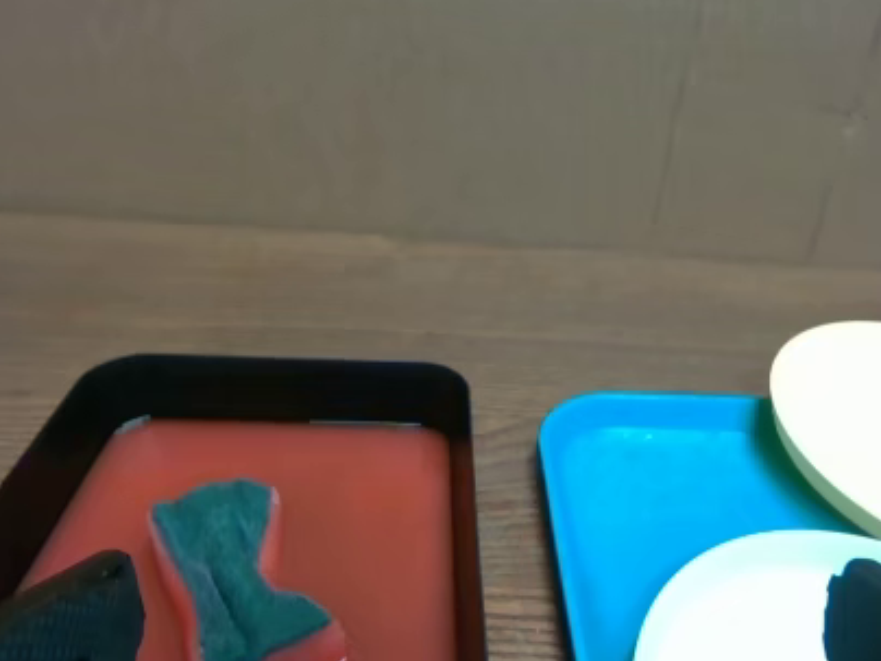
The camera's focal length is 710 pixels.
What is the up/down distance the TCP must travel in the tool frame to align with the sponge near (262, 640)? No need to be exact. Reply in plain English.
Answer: On the wrist cam picture, the sponge near (262, 640) is away from where the fingers aim, vertically, by 12 cm down.
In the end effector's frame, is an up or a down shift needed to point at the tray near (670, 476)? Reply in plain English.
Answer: In the gripper's frame, pointing straight at the tray near (670, 476) requires the gripper to move down.
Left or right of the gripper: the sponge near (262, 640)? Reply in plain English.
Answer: From the hand's current position, the sponge near (262, 640) is to the left.
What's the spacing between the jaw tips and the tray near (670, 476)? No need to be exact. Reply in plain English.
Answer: Distance from the claw tips to the tray near (670, 476) is estimated at 29 cm.
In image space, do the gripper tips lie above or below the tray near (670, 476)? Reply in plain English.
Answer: In the image, the gripper tips are below the tray near (670, 476).
